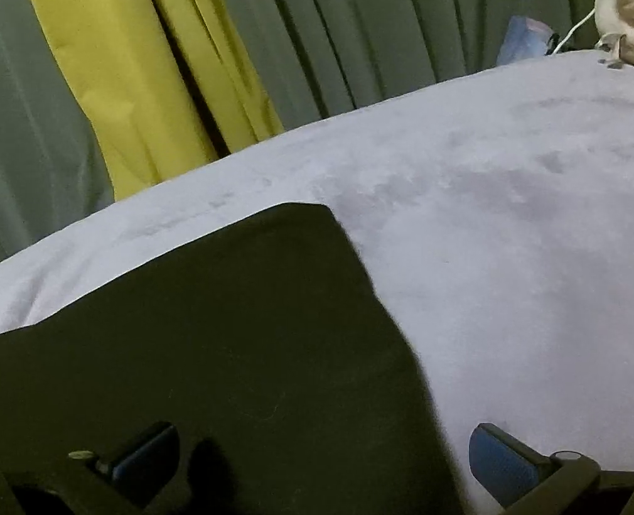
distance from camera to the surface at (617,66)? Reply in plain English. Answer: The depth at the surface at (617,66) is 15.2 inches.
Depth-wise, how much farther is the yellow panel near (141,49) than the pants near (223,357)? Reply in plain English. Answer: Relative to the pants near (223,357), the yellow panel near (141,49) is further back by 26.1 inches.
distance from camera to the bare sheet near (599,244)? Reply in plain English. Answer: From the viewpoint of this photo, the bare sheet near (599,244) is 7.9 inches away.
